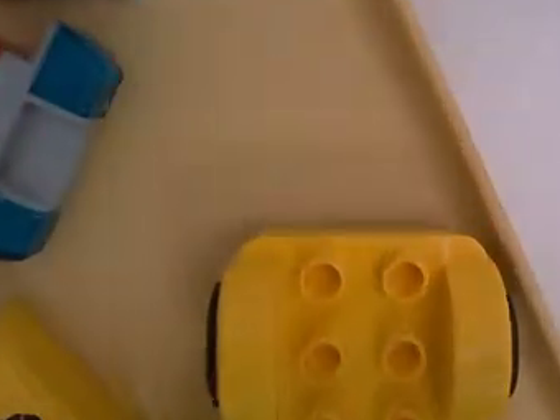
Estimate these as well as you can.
**Give me the range from the camera to the point at column 313, row 122. Report lengths in cm.**
14.4

**What's the length of the vector from the point at column 295, row 396 to the point at column 313, row 122, in cm?**
5.9

**Is the point at column 259, row 348 in excess of 5.2 cm from the lens? Reply YES or NO.**
YES

**distance from camera to the point at column 295, row 396, in cm?**
12.5

**depth from camera for the point at column 336, row 401
Report lengths in cm.**
12.5

**Range to the point at column 89, row 198, in cm?**
15.0

**From this vantage point, how far off is the point at column 244, row 307, in cm?**
12.4

**The point at column 513, row 172 — depth, in cm?**
14.4

